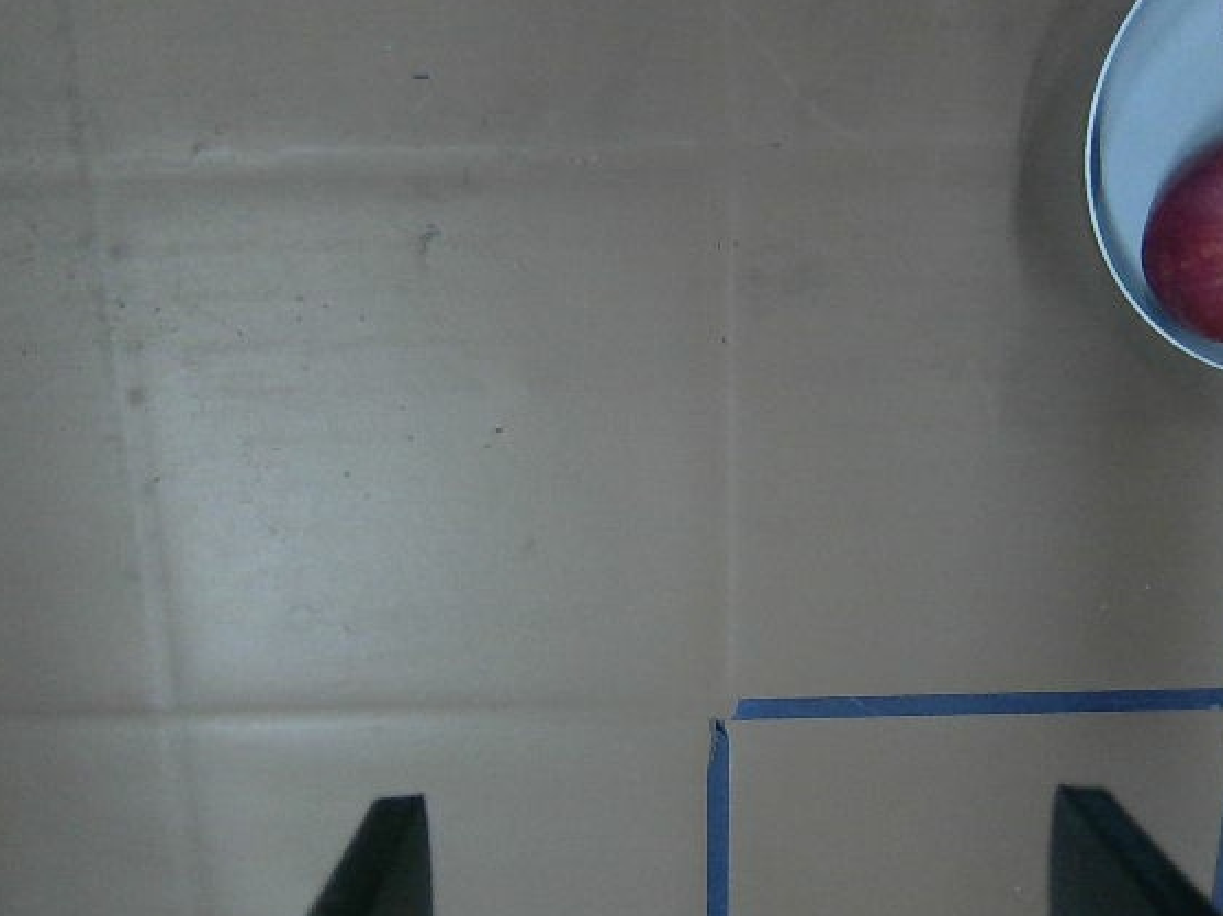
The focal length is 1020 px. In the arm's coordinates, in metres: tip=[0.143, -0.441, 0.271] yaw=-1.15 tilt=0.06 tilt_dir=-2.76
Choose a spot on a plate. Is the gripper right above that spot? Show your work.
Plate: pixel (1173, 91)
Spot straight below the gripper: (691, 485)
Error right in the picture: about 0.187 m
Error up in the picture: about 0.154 m
Picture right, in the arm's axes = (cos(yaw), sin(yaw)) = (cos(-1.15), sin(-1.15)) = (0.408, -0.913)
Picture up, in the arm's axes = (-sin(yaw), cos(yaw)) = (0.913, 0.408)
Move = error right * picture right + error up * picture up = 0.187 * (0.408, -0.913) + 0.154 * (0.913, 0.408) = (0.217, -0.108) m
Goal = tip + move = (0.143, -0.441) + (0.217, -0.108) = (0.360, -0.549) m
Distance to move = sqrt(0.217^2 + (-0.108)^2) = 0.242 m
Lined up (within 0.02 m)? 0.242 >= 0.02, so no
